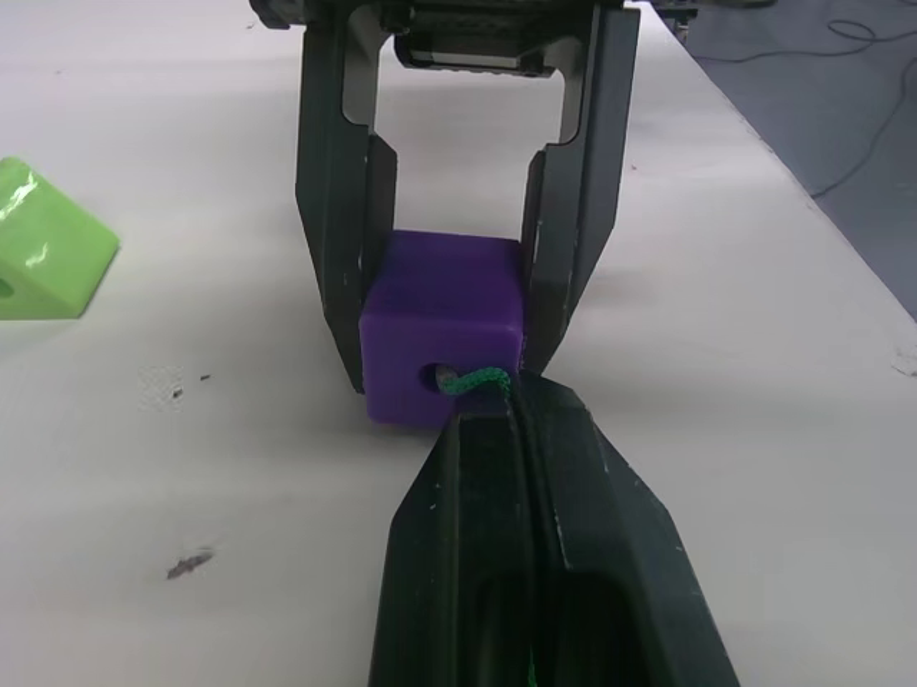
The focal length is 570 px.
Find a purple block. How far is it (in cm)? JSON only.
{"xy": [444, 304], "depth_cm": 9.5}
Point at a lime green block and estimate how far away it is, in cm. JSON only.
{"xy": [59, 249], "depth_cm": 13.7}
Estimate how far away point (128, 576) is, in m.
0.10
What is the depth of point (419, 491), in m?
0.07
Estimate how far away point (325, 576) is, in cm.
9.5
